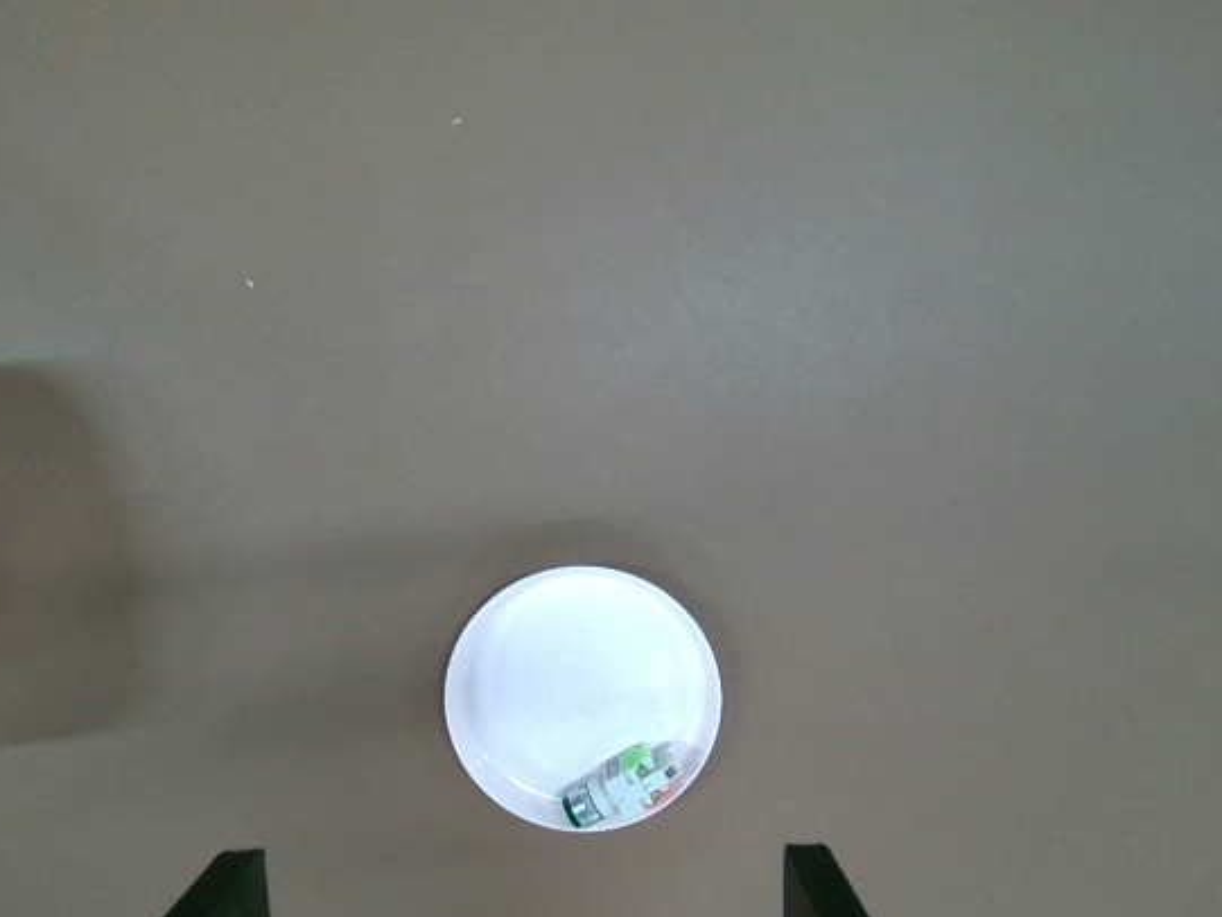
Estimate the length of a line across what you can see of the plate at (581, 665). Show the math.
Actual span ≈ 18.4 cm
Edge pixels: (446, 700), (719, 700)
Span in pixels = 719 - 446 = 273 px
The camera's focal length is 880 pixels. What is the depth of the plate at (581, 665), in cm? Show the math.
Depth = focal length * actual span / span in pixels = 880 * 18.4 / 273 = 59.3 cm
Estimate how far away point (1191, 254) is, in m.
0.549
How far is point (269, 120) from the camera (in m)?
0.546
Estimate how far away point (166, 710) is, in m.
0.607
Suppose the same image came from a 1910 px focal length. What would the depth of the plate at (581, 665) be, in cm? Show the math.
Depth = focal length * actual span / span in pixels = 1910 * 18.4 / 273 = 128.7 cm
